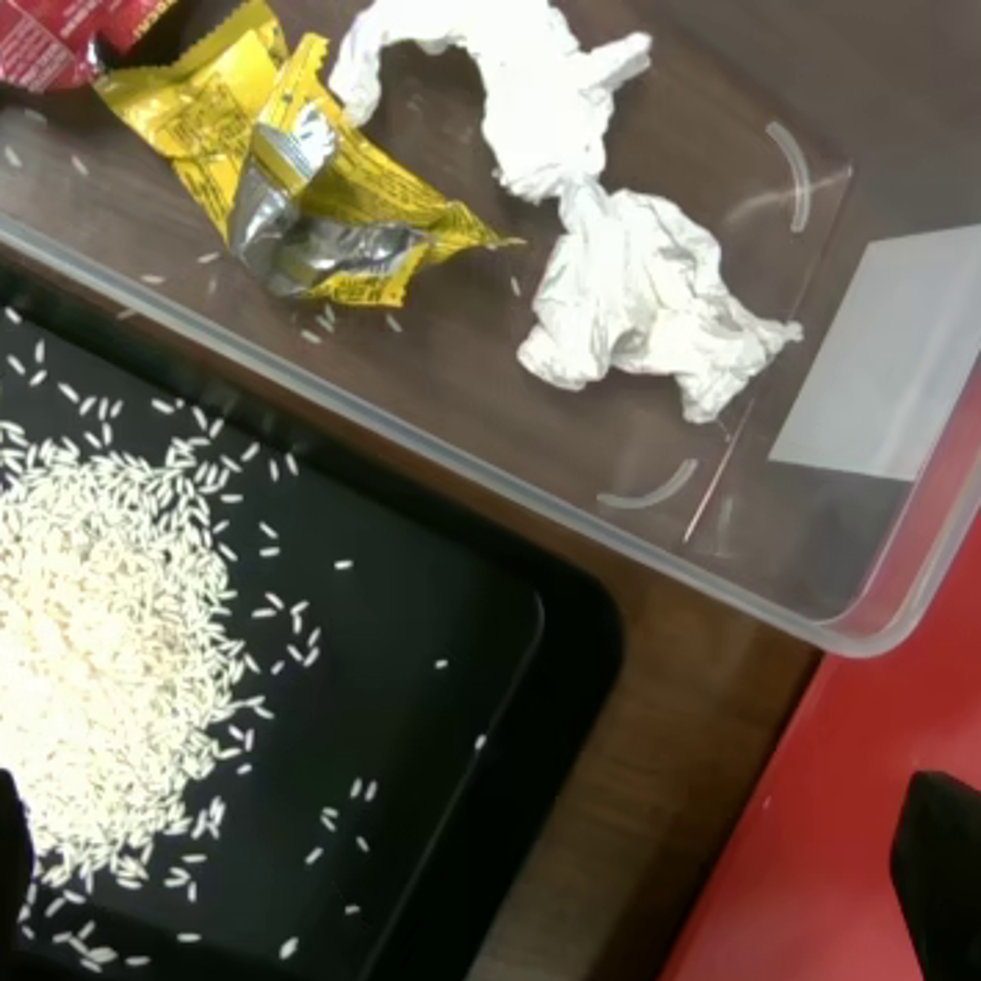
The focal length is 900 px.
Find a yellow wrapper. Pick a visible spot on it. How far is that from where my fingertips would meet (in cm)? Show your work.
Where the fingertips would meet: pixel (458, 818), depth ≈ 9.5 cm
Yellow wrapper: pixel (335, 222), depth ≈ 24.9 cm
Forward = object depth - fingertip depth = 24.9 - 9.5 = 15.4 cm
Right of the fingertips ≈ -3.6 cm
Down from the fingertips ≈ -11.1 cm
Total distance = sqrt(forward^2 + right^2 + down^2) = sqrt(15.4^2 + (-3.6)^2 + (-11.1)^2) = 19.3 cm
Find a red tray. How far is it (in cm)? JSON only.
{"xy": [954, 706], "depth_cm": 35.2}
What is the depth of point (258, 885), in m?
0.280
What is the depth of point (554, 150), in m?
0.259
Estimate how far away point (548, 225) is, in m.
0.288
